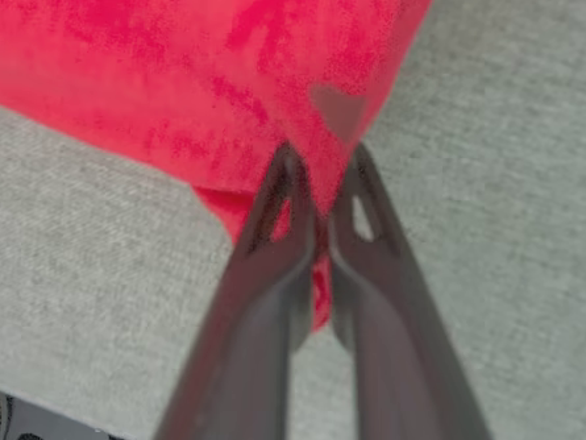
- Does the gap between the lens and the spot at pixel (138, 111) exceed 20 centimetres? Yes or no?
- no
- What depth would a depth sensor at the camera report for the spot at pixel (568, 328)?
- Along the camera's viewing axis, the spot at pixel (568, 328) is 13.6 centimetres out.
- I'd like to know the distance between the spot at pixel (523, 5) and the spot at pixel (235, 11).
- The straight-line distance between the spot at pixel (523, 5) and the spot at pixel (235, 11) is 5.3 centimetres.
- What's the camera depth reading for the spot at pixel (154, 208)?
- The spot at pixel (154, 208) lies at roughly 14.2 centimetres from the camera.
- How far away does the spot at pixel (162, 227) sit from the point where this was shot?
- In camera coordinates, the spot at pixel (162, 227) has a depth of 14.3 centimetres.
- Are the camera and the spot at pixel (523, 5) more than 6 centimetres apart? Yes or no?
- yes
- depth from camera for the spot at pixel (175, 353)
- The camera depth at the spot at pixel (175, 353) is 15.6 centimetres.
